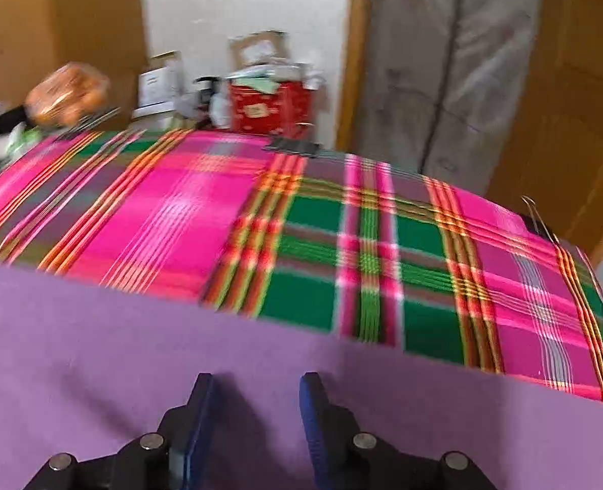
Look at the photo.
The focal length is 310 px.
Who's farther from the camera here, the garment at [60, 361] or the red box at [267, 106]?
The red box.

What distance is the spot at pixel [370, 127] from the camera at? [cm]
Around 153.9 centimeters.

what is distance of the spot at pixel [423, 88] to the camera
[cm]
Around 133.5 centimeters.

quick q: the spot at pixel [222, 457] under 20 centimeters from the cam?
Yes.

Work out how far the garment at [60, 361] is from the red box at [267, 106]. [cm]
Around 111.9 centimeters.

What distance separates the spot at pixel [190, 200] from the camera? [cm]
Around 23.1 centimeters.

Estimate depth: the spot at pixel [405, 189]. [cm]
Around 27.8 centimeters.

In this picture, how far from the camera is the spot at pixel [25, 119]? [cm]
Around 66.7 centimeters.

